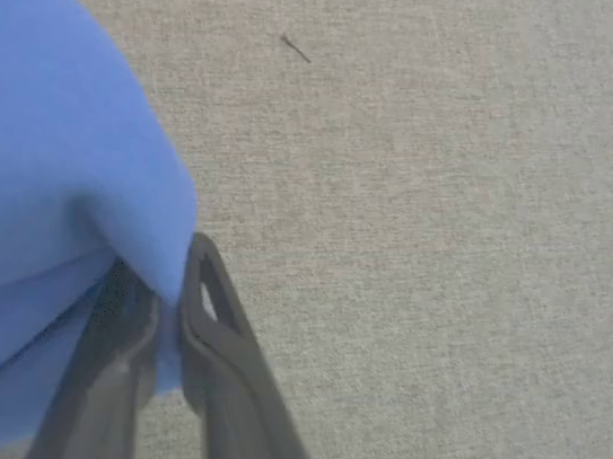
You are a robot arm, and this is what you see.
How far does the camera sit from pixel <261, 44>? From the lens, pixel <261, 44> is about 0.188 m away.
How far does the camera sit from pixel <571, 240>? From the lens, pixel <571, 240> is about 0.233 m away.
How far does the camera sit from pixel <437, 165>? From the lens, pixel <437, 165> is about 0.211 m away.
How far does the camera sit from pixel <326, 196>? From the lens, pixel <326, 196> is about 0.187 m away.
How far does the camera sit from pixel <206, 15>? From the lens, pixel <206, 15> is about 0.181 m away.
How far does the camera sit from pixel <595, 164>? From the lens, pixel <595, 164> is about 0.248 m away.
